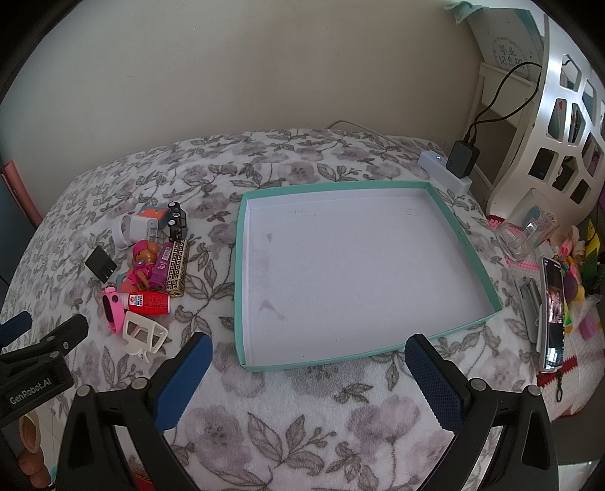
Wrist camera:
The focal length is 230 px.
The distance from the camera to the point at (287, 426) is 7 in.
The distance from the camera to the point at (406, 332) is 9 in.
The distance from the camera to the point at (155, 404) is 2 in.
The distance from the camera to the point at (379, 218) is 12 in.
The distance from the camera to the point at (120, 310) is 8 in.
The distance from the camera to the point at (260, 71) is 16 in.
